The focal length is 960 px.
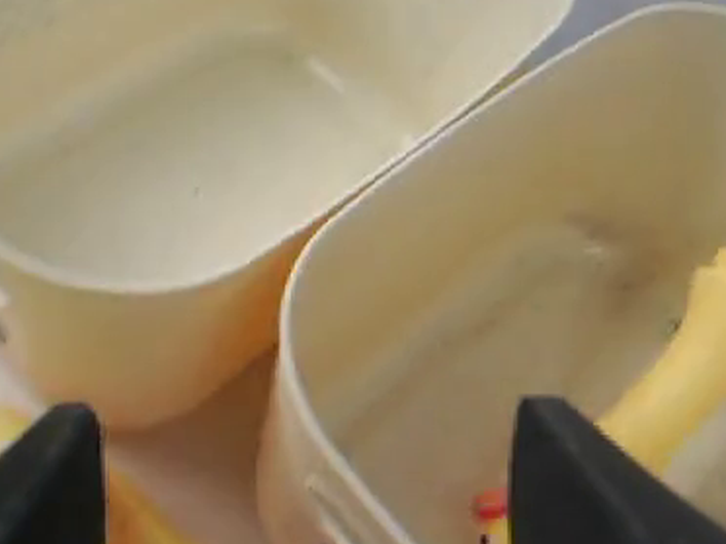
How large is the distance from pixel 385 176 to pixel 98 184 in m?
0.19

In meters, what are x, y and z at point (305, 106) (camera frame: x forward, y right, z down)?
(0.470, -0.028, -0.082)

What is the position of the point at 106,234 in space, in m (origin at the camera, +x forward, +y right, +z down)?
(0.410, -0.111, -0.016)

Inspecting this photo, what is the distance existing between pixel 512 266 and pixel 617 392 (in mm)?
70

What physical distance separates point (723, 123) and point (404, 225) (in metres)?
0.16

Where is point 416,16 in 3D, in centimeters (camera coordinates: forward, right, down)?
(43.1, 2.4, -11.6)

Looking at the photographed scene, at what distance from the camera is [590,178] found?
1.380ft

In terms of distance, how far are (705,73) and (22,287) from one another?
0.879 ft

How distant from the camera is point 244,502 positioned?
14.42 inches

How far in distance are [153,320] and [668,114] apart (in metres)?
0.23

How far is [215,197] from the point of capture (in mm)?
431

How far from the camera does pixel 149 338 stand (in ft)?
0.91

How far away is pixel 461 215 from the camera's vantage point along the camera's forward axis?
34.8 cm

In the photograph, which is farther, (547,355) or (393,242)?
(547,355)

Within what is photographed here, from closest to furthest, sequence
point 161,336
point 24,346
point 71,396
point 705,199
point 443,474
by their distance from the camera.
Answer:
point 161,336, point 24,346, point 71,396, point 443,474, point 705,199

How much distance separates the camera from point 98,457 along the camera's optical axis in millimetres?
111

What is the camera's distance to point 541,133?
1.165 feet

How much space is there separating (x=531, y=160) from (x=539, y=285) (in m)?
0.09

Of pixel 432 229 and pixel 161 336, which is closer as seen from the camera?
pixel 161 336

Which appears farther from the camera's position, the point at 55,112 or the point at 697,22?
the point at 55,112

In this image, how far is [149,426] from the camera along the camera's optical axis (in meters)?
0.37

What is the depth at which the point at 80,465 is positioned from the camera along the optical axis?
10.5 centimetres

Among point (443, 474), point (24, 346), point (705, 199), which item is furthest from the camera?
point (705, 199)
